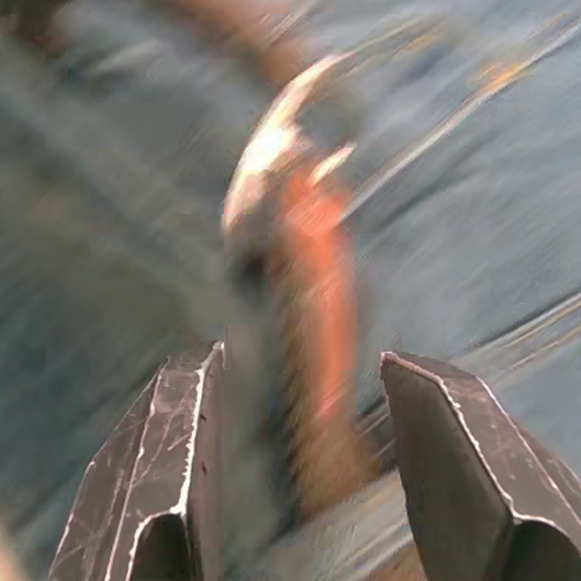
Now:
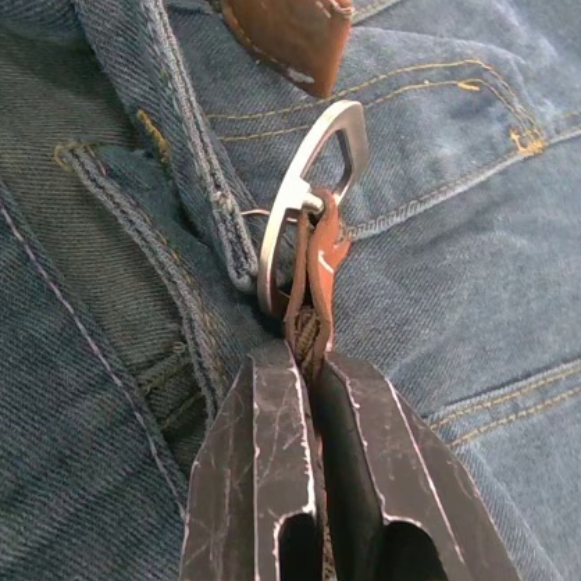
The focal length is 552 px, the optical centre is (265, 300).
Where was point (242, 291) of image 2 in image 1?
moved
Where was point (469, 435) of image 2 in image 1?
hidden
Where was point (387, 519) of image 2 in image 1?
on the gripper
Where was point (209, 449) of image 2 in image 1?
on the gripper
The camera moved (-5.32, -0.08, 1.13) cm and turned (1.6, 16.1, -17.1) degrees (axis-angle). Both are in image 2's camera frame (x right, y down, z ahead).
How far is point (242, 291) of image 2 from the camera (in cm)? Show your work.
In image 1: it moved, so can't triangulate
Estimated depth ≈ 11.7 cm
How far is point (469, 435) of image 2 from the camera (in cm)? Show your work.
In image 1: hidden, so can't triangulate
Estimated depth ≈ 14.6 cm
